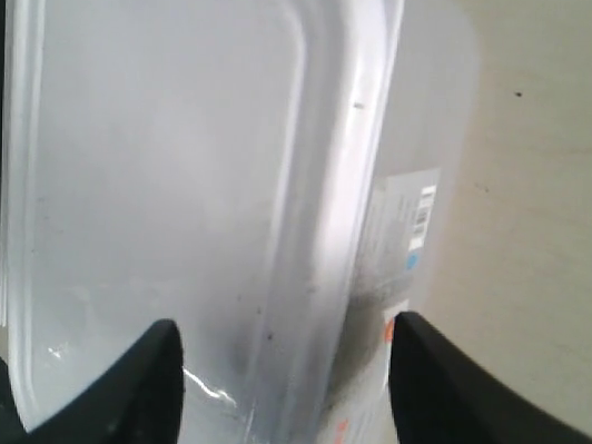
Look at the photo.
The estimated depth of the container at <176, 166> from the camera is 133 mm.
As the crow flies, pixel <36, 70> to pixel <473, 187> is 137 mm.
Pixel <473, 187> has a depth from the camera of 146 mm.
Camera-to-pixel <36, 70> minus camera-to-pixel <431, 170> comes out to 37 mm.
